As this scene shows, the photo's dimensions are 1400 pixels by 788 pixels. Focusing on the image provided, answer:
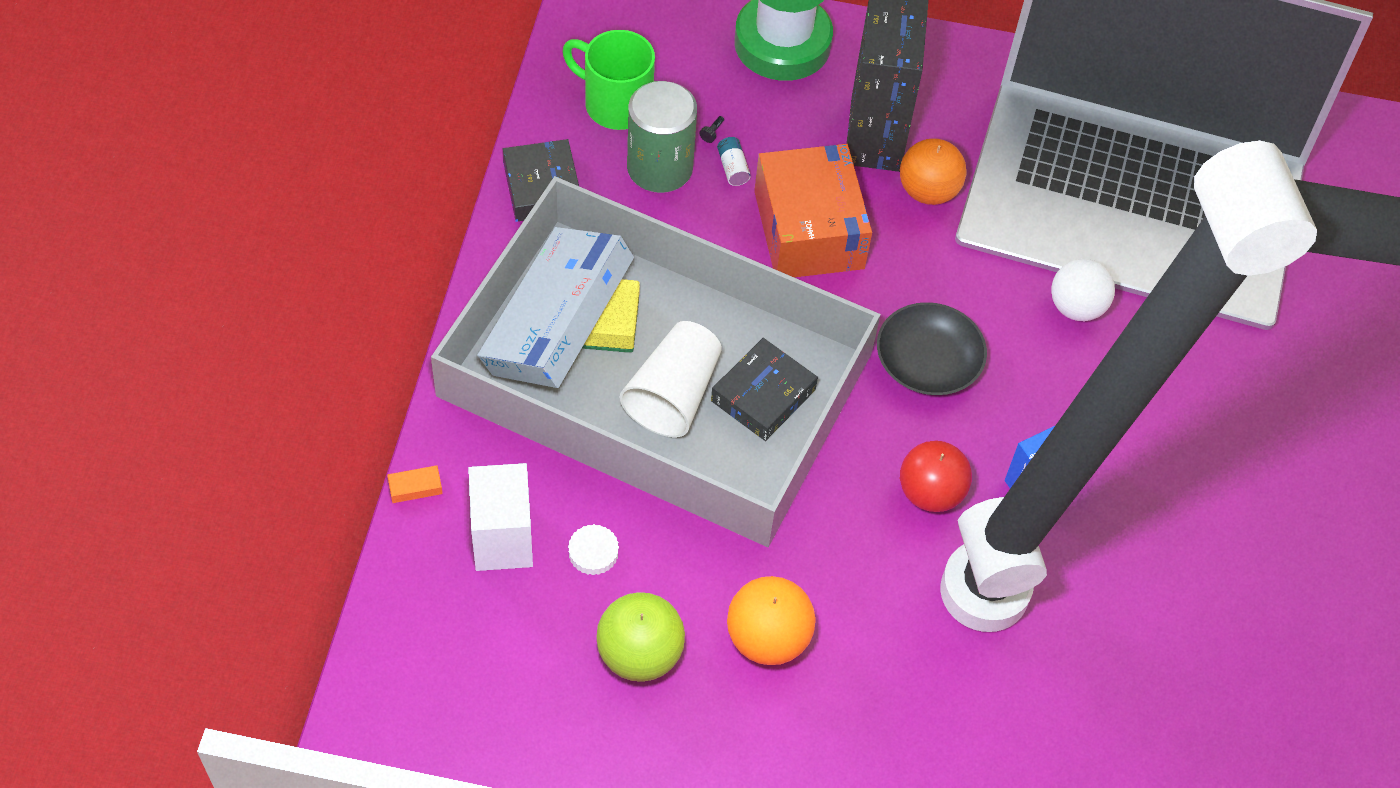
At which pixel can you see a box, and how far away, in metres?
(500, 516), 1.817 metres

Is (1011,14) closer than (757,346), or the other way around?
(757,346)

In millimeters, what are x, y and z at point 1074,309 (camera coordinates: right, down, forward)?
(397, -90, 2033)

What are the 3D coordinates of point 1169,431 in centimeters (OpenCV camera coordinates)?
(49.0, 3.9, 200.5)

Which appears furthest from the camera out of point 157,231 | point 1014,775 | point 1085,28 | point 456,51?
point 456,51

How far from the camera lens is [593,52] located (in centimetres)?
215.8

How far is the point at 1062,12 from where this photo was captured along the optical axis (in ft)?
6.990

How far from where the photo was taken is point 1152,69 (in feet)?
7.061

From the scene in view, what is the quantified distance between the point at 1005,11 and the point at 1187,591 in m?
1.565

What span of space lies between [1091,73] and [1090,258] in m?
0.230

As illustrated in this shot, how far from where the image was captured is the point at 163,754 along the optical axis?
247.2cm

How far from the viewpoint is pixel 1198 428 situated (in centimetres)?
200.9

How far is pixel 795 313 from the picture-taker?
2035mm

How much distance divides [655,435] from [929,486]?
0.287m

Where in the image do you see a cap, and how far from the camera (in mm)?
(593, 549), 1887 mm

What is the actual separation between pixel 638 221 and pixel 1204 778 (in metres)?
0.800

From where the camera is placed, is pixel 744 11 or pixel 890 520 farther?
pixel 744 11

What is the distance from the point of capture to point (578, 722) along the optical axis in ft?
5.917

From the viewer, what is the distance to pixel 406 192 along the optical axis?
2.967 meters
